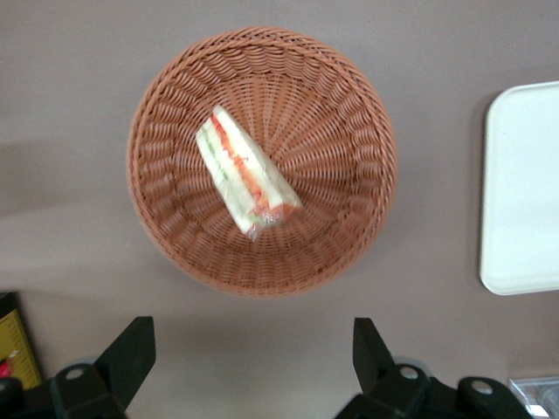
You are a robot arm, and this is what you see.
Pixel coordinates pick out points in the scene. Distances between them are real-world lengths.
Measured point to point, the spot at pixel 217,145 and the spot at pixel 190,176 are 0.08 m apart.
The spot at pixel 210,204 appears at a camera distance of 0.42 m.
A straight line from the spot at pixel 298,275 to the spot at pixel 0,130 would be 0.40 m long.
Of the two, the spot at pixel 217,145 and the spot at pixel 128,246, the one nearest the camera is the spot at pixel 217,145.
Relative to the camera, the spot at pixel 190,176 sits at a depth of 0.41 m.
